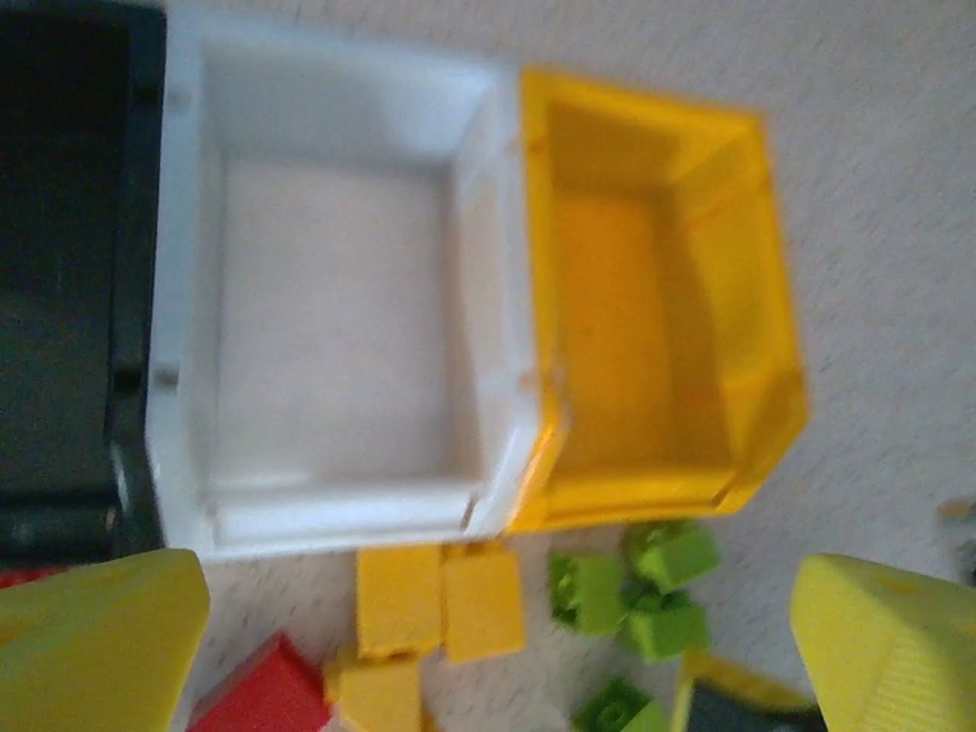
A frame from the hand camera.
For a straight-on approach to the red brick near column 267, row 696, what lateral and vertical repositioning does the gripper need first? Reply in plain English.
I'd say 3.1 in to the left and 4.8 in down.

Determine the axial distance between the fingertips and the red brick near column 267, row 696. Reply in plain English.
2.4 in.

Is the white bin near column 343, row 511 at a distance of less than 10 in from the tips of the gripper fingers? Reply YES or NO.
YES

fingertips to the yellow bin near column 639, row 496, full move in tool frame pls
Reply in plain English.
In the end effector's own frame, reaching the yellow bin near column 639, row 496 takes a move of 2.4 in to the right, 3.7 in down and 5.4 in forward.

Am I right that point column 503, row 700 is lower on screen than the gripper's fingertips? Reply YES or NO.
YES.

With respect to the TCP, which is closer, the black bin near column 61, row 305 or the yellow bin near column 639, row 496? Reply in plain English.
The yellow bin.

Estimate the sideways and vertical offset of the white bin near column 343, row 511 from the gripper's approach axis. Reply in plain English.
To center the white bin near column 343, row 511 on the tool axis, the gripper moves 2.2 in to the left and 2.9 in down.

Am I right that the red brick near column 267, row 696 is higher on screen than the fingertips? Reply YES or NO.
NO.

